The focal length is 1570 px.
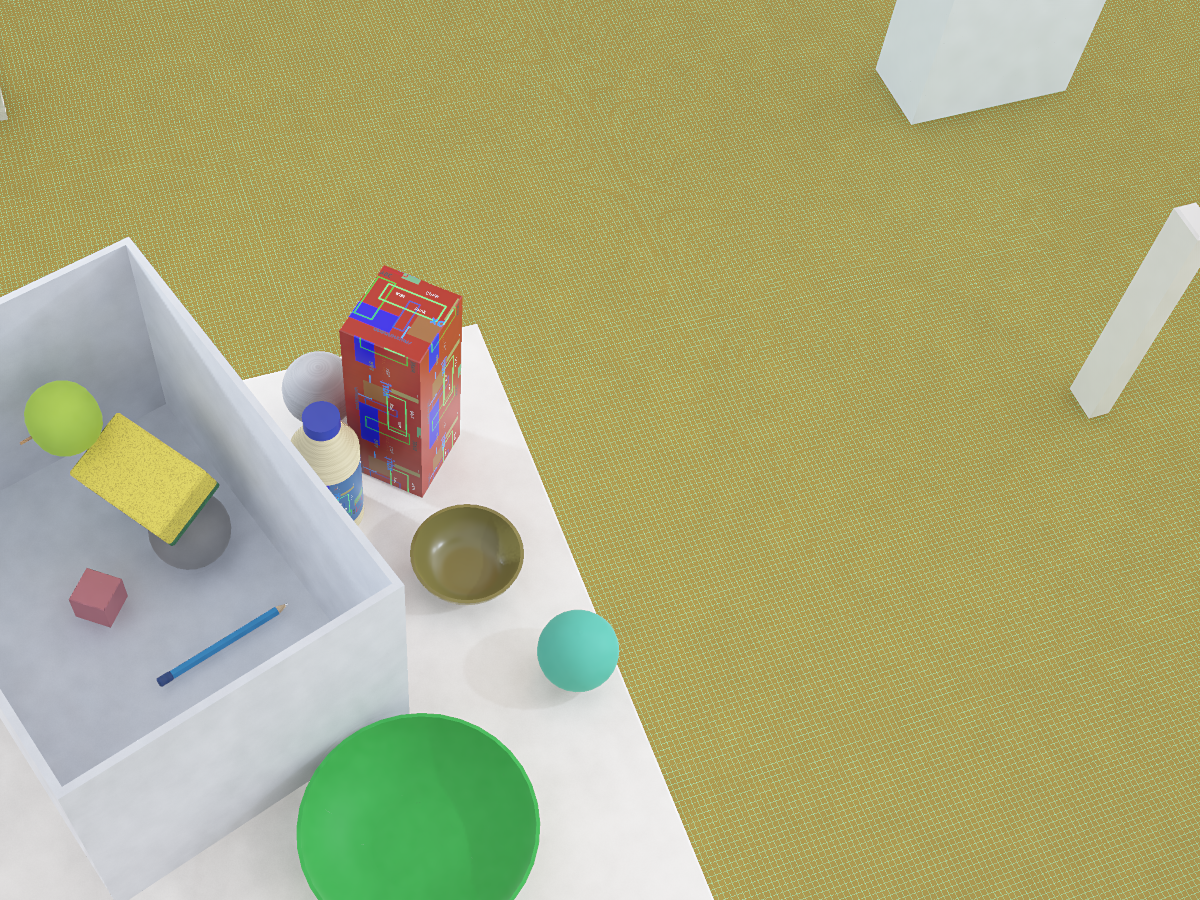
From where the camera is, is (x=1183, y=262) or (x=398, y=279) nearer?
(x=398, y=279)

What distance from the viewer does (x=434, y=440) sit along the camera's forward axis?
1.338 m

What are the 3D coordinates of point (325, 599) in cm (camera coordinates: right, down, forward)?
(-22.3, 12.2, 127.5)

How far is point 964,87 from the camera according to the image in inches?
115.52

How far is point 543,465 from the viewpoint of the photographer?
248.3cm

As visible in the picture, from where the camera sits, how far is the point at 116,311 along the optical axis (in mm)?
1272

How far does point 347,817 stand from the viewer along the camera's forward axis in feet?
3.944

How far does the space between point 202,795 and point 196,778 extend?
0.033 metres

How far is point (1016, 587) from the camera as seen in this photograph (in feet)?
7.985

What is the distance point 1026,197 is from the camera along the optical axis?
2896 mm

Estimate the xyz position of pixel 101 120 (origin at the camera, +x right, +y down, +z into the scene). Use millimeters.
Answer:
(-893, -590, 2805)

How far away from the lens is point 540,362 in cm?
259.3

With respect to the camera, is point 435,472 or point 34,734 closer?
point 34,734

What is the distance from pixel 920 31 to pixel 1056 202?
403 millimetres

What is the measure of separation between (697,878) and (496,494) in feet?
1.242

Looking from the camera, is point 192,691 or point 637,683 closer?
point 192,691

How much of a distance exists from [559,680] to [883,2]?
2281 mm
